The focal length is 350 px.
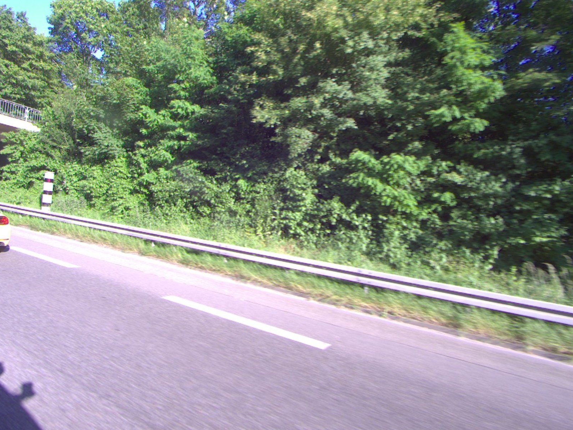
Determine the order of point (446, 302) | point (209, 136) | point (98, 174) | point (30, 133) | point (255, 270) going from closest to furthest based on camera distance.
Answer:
point (446, 302) → point (255, 270) → point (209, 136) → point (98, 174) → point (30, 133)

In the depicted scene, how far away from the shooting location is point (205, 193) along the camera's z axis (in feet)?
46.4

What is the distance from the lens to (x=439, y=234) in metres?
10.6

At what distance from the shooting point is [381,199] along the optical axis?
11.0m

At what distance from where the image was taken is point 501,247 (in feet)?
32.0

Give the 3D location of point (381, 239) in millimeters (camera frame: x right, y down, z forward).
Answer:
(2934, 748, 11192)

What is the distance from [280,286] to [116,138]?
1454 cm

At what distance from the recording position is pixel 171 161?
1526cm

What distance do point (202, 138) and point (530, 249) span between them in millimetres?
11784

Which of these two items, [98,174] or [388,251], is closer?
[388,251]

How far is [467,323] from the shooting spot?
6.74m

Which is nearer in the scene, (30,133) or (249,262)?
(249,262)

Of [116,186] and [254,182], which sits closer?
[254,182]

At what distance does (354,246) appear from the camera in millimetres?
10967

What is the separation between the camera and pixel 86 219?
12945 mm

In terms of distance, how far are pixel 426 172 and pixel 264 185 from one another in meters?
5.60

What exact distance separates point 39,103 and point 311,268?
3162 centimetres

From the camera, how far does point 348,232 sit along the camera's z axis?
38.8 feet

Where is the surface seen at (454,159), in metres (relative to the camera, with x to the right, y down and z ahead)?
(5.03, -1.58, 11.00)

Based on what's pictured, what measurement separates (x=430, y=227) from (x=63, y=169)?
2040cm

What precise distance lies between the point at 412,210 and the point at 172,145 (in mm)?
9945

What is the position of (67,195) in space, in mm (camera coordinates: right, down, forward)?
(-12417, -1080, 19352)

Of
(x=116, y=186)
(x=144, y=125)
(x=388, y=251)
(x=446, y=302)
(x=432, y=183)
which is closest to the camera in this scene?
(x=446, y=302)
